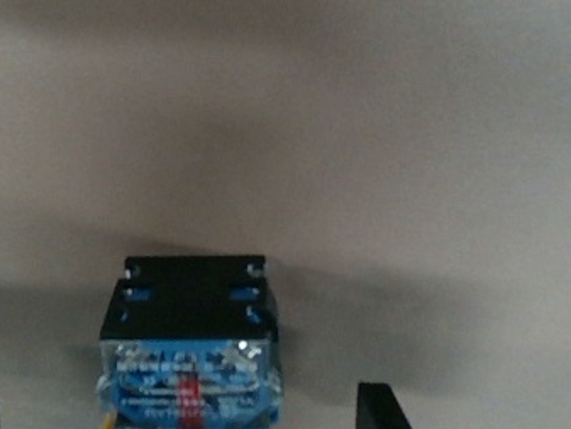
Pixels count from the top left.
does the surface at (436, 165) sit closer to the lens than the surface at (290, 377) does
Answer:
Yes
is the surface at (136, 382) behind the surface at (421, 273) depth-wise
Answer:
No
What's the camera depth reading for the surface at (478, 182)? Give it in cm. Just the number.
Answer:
14.2
